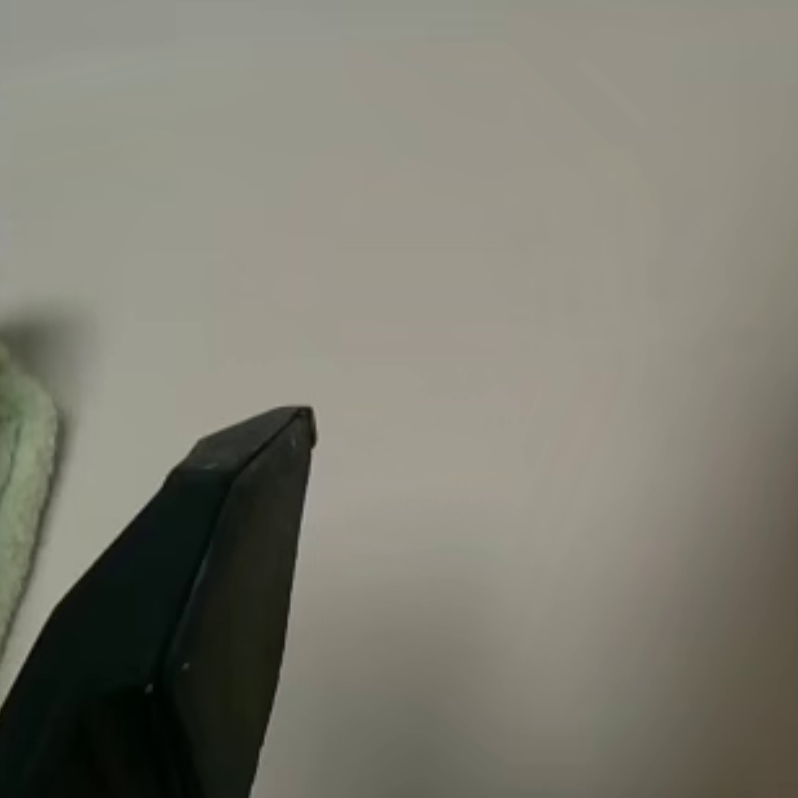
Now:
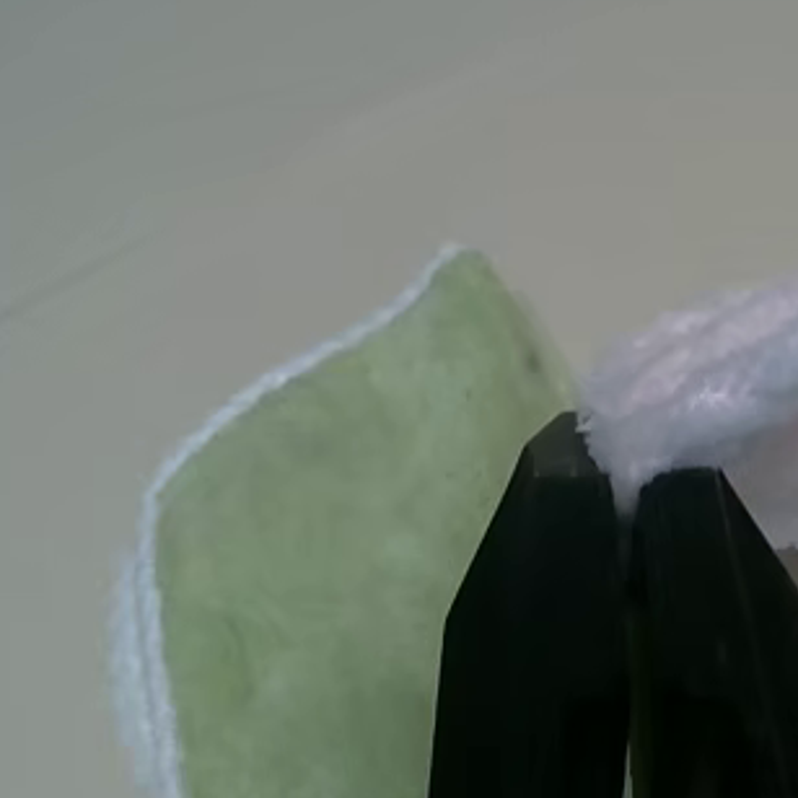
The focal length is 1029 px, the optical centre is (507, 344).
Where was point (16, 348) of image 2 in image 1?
out of view
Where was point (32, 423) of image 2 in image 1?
out of view
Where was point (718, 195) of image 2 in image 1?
[305, 337]
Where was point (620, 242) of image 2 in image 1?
[164, 345]
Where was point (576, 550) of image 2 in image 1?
on the gripper
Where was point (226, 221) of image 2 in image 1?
out of view
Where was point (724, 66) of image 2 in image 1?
[417, 191]
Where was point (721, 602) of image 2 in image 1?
on the gripper
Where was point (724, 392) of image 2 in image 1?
moved
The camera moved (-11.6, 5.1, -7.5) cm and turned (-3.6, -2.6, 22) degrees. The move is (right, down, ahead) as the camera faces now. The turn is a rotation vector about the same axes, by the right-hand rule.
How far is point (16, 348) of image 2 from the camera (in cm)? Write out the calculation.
Same point in image 1: out of view, so can't triangulate
Depth ~ 41.0 cm
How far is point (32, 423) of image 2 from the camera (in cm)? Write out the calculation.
Same point in image 1: out of view, so can't triangulate
Depth ~ 38.5 cm
